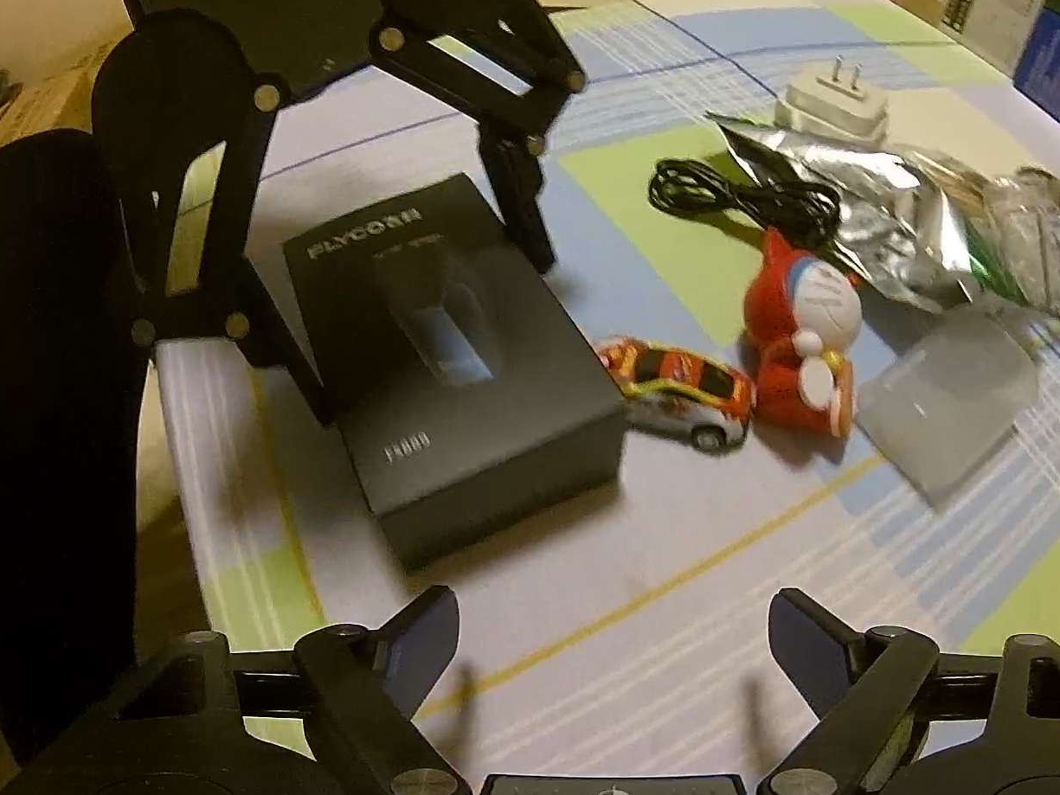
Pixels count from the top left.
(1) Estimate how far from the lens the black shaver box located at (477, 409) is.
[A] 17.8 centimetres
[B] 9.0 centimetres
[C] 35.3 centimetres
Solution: [A] 17.8 centimetres
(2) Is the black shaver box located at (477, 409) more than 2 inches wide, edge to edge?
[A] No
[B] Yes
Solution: [B] Yes
